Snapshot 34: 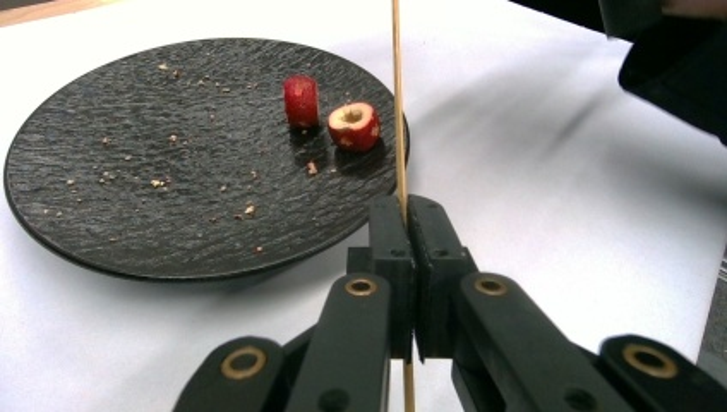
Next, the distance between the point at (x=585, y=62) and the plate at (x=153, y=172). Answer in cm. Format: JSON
{"result_cm": 38}
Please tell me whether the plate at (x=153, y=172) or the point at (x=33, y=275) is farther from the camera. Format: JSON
{"result": "plate at (x=153, y=172)"}
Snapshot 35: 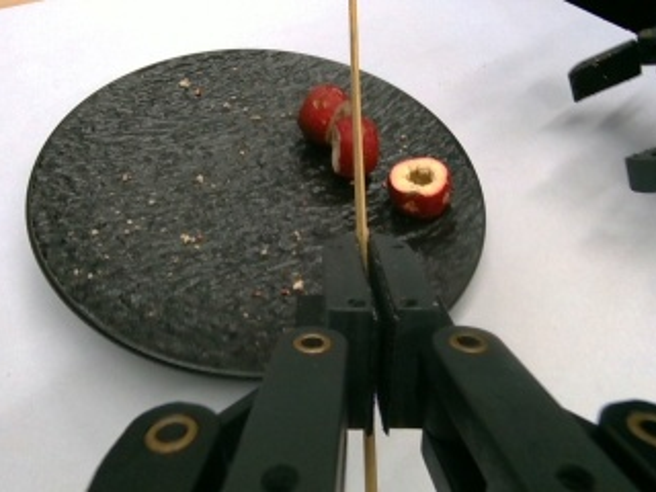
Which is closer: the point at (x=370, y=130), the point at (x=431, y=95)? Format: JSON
{"result": "point at (x=370, y=130)"}
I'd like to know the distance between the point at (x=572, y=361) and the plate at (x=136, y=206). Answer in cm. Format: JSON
{"result_cm": 21}
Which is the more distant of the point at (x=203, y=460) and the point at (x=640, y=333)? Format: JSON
{"result": "point at (x=640, y=333)"}
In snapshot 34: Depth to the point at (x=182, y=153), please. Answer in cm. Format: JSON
{"result_cm": 21}
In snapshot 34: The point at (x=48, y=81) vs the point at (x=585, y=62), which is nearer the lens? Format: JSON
{"result": "point at (x=48, y=81)"}
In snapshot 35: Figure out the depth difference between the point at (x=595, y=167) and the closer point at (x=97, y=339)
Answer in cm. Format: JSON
{"result_cm": 11}
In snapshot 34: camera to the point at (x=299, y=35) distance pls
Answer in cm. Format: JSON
{"result_cm": 34}
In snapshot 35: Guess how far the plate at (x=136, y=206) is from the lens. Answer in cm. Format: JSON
{"result_cm": 20}
